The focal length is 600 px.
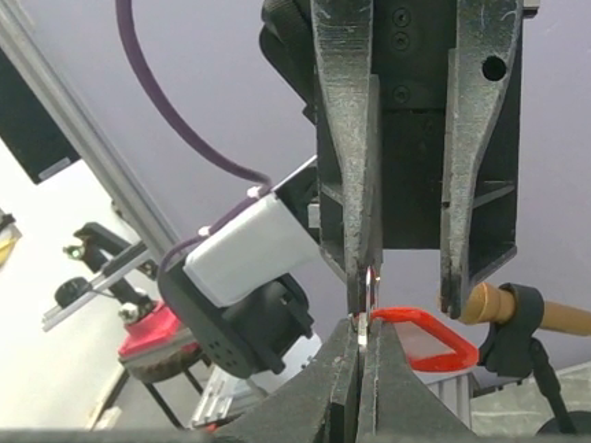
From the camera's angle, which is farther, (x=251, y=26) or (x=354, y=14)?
(x=251, y=26)

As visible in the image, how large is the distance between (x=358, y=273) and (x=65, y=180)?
369.4 cm

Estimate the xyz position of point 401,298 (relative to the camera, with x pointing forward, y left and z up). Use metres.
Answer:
(0.856, -0.156, -0.112)

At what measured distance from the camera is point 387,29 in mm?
206

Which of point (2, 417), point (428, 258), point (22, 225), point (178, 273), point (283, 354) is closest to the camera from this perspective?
point (178, 273)

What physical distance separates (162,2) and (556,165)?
50.8 cm

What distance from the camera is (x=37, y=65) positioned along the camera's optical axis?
0.768 metres

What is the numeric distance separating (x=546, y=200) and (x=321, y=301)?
0.353 meters

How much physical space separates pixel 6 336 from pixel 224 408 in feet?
6.788

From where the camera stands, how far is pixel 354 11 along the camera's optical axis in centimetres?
19.5

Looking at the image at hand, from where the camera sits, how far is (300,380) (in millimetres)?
101

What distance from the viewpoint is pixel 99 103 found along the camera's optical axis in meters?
0.803

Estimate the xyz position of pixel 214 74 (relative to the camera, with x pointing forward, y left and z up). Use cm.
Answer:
(75.6, 9.3, 17.7)

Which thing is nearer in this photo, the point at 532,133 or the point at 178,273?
the point at 178,273

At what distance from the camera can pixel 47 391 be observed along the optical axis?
2942mm

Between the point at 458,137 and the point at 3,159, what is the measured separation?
349.2cm

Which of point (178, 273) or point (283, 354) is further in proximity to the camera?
point (283, 354)

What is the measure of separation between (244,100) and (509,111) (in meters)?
0.587

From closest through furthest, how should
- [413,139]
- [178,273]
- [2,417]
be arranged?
[413,139]
[178,273]
[2,417]

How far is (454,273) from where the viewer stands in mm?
154

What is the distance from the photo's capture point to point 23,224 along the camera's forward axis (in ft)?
10.671

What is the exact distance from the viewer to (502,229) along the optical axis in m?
0.206

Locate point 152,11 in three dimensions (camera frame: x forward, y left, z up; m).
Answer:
(0.737, 0.160, 0.242)
